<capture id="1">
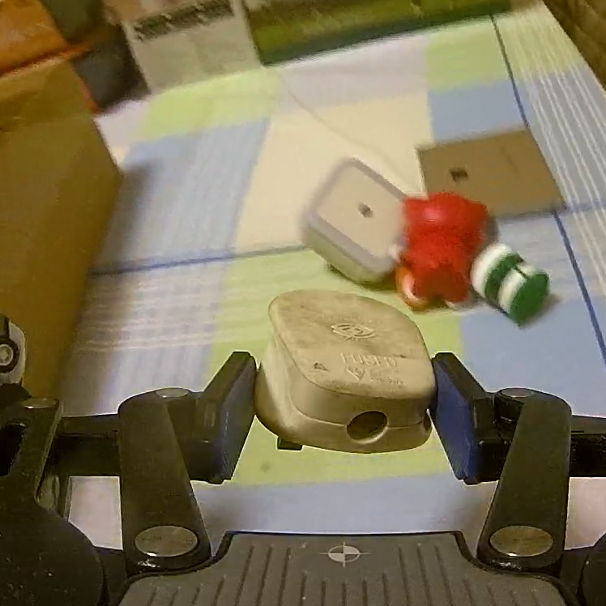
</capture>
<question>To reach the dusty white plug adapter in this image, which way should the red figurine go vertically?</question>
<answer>Down.</answer>
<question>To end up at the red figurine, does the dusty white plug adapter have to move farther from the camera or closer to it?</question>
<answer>Farther.</answer>
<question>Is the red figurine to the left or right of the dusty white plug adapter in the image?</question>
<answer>Right.</answer>
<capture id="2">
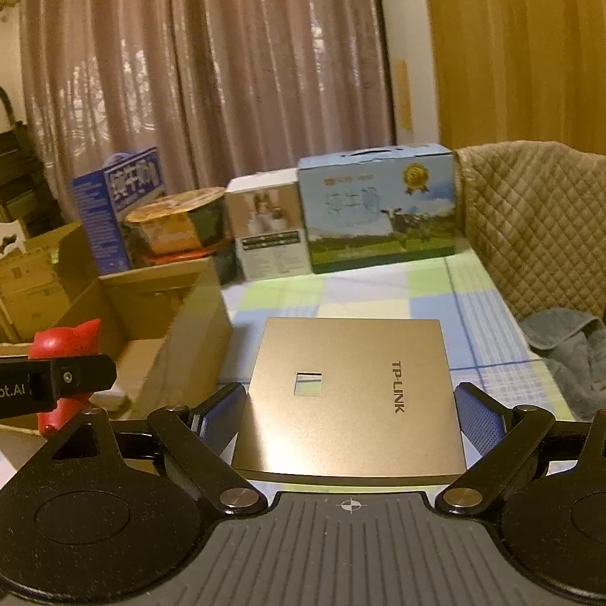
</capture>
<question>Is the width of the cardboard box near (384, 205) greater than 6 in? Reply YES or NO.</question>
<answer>YES.</answer>
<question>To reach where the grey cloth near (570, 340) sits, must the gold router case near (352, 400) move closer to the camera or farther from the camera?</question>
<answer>Farther.</answer>
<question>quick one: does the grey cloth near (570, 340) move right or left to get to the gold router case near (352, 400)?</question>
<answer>Left.</answer>
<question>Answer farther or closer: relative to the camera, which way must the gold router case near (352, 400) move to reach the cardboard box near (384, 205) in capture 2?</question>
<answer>Farther.</answer>
